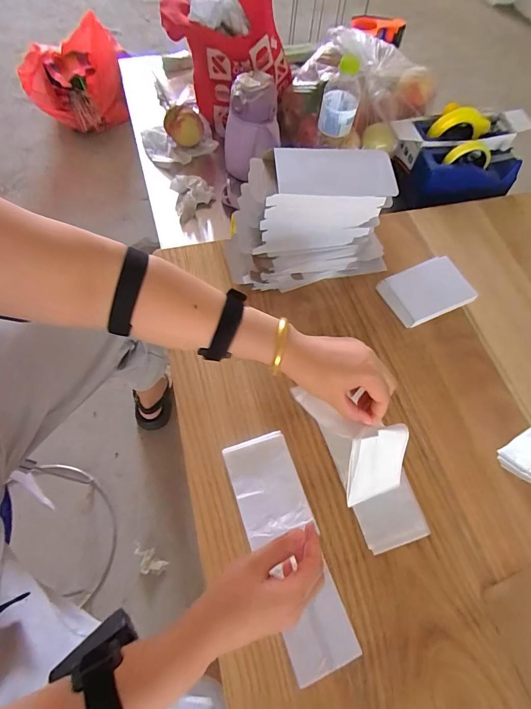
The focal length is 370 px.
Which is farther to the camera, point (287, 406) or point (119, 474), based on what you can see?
point (119, 474)

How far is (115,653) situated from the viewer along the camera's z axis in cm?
29.8

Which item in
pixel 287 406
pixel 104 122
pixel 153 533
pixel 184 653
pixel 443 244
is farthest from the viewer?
pixel 104 122

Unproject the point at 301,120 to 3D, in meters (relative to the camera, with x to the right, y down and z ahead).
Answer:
(0.082, -0.532, 0.849)

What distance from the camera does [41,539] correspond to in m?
0.84

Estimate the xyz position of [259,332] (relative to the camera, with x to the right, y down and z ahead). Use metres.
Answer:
(-0.006, -0.023, 0.390)

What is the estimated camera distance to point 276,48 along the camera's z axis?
0.85 m

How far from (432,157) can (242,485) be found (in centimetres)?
72.9

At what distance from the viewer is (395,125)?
2.515 feet

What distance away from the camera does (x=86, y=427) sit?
3.283 feet

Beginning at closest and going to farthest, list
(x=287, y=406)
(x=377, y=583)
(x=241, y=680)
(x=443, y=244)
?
(x=241, y=680) → (x=377, y=583) → (x=287, y=406) → (x=443, y=244)

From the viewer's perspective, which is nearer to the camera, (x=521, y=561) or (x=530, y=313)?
(x=521, y=561)

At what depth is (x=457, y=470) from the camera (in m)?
0.51

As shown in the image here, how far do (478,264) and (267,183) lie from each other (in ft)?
1.41

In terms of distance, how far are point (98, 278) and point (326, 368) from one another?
0.24 m

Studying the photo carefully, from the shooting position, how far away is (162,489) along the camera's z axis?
0.96 meters

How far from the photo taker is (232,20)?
2.604 ft

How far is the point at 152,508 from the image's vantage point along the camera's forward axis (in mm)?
936

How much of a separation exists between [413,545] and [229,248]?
20.38 inches

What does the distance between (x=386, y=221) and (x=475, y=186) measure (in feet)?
0.71

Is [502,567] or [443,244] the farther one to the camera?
[443,244]

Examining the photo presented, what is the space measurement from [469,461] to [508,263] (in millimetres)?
386

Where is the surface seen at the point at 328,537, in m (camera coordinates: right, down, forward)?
(0.077, 0.224, 0.456)
